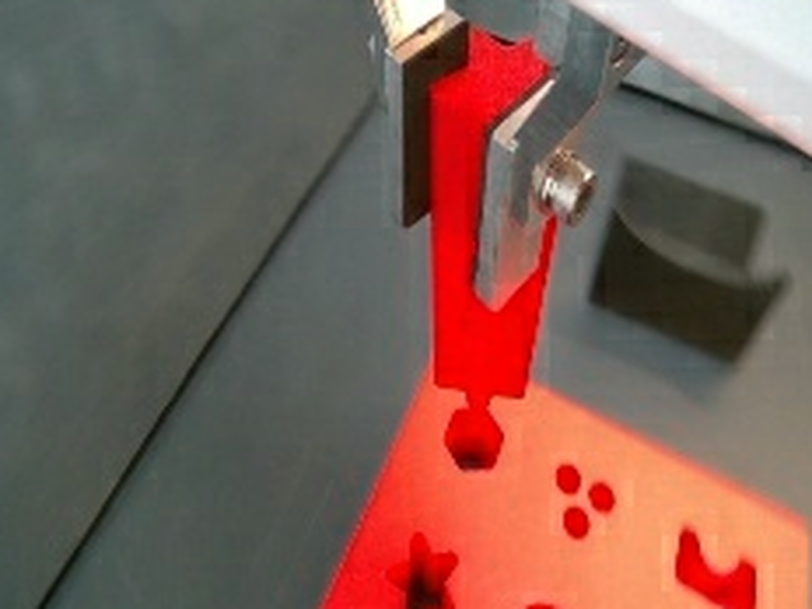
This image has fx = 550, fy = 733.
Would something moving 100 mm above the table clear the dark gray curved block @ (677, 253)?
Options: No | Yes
Yes

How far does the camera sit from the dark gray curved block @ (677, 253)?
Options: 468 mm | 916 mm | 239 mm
468 mm

